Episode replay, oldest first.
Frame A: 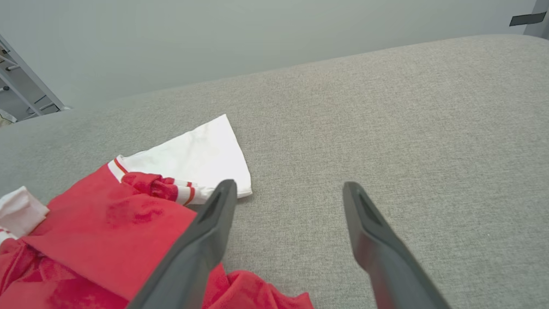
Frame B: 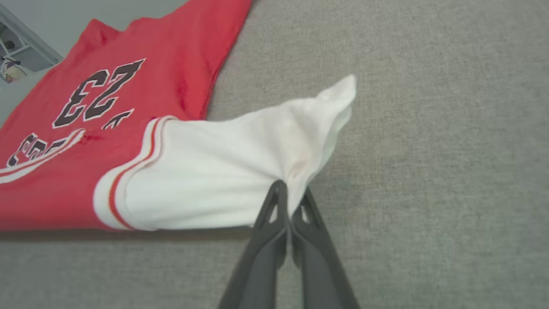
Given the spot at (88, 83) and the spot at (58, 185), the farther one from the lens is the spot at (88, 83).
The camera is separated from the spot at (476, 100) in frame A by 0.268 metres.
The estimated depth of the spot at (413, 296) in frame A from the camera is 0.061 metres.
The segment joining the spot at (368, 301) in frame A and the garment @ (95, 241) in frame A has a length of 0.173 metres.
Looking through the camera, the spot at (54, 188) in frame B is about 0.178 metres away.
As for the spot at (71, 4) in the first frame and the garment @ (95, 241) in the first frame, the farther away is the spot at (71, 4) in the first frame.
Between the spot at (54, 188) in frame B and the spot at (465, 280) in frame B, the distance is 0.241 metres.
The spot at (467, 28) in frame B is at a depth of 0.174 metres.
